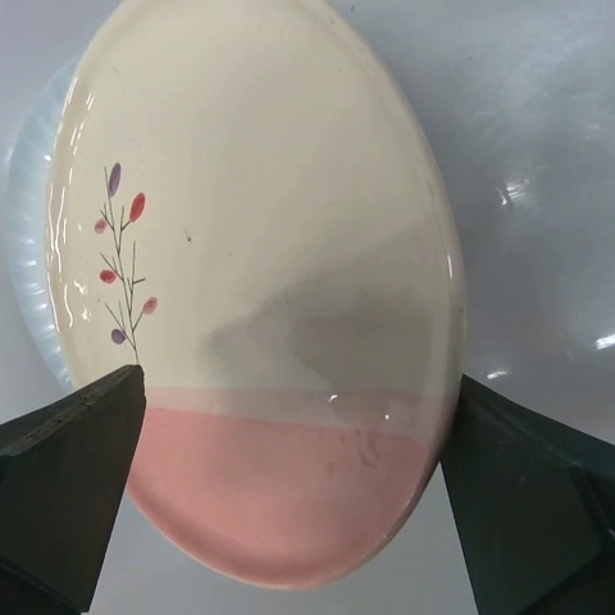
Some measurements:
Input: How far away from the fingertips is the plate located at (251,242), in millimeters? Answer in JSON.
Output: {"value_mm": 43}
